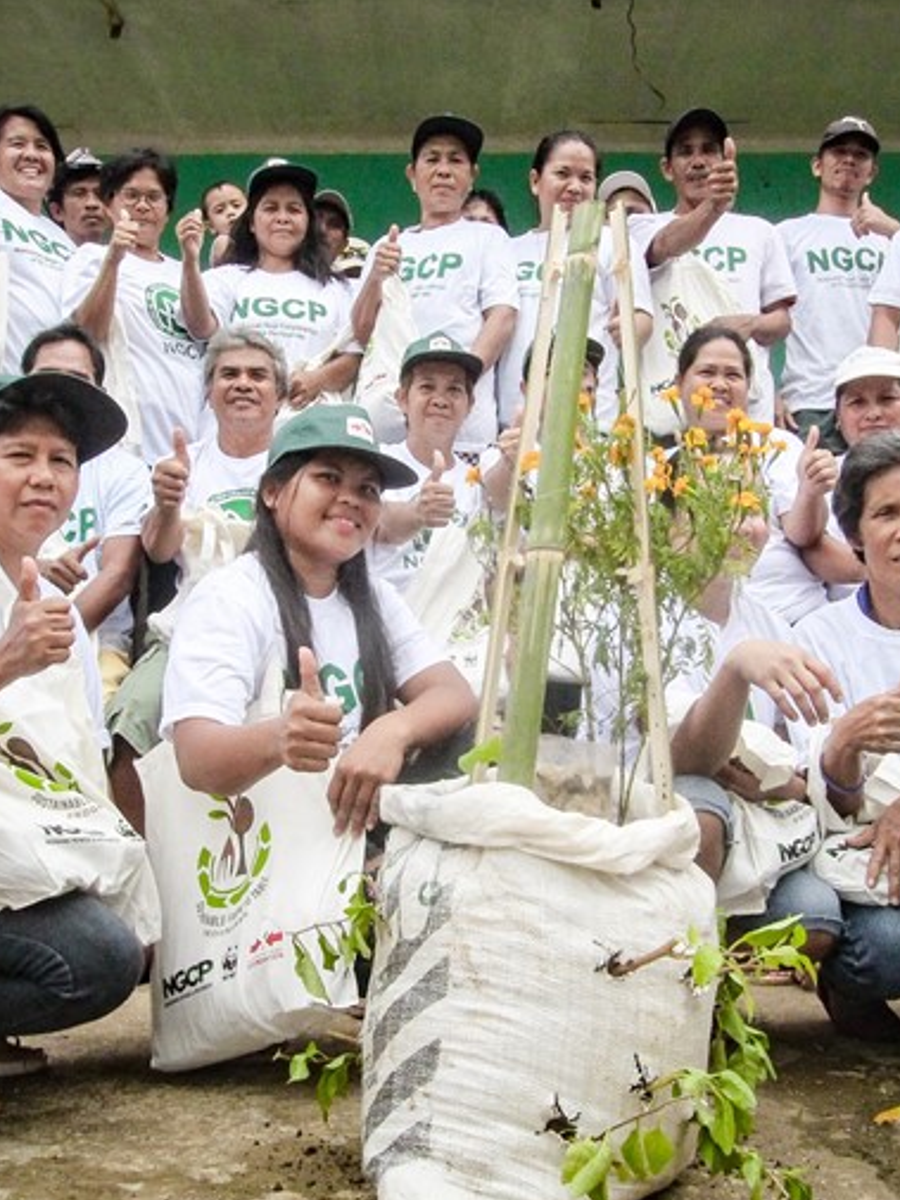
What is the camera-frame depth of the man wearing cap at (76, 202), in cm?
591.8
